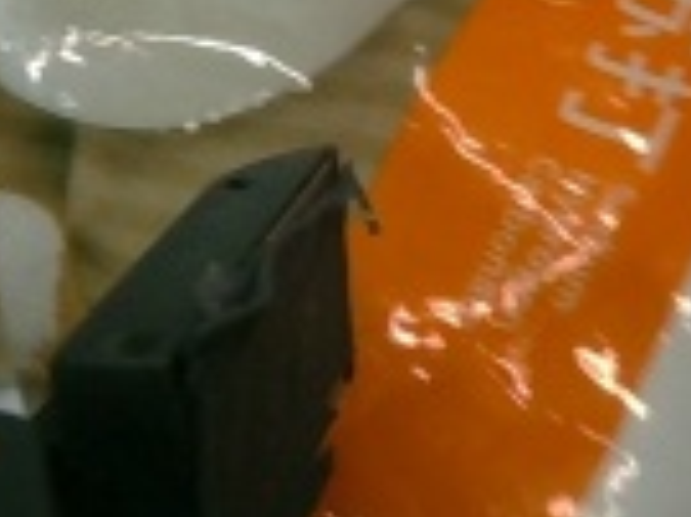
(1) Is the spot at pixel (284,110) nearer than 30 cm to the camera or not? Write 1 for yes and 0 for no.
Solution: 1
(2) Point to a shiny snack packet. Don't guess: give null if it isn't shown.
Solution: (652,130)
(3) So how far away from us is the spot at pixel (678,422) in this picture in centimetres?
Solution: 9.7 cm, roughly.
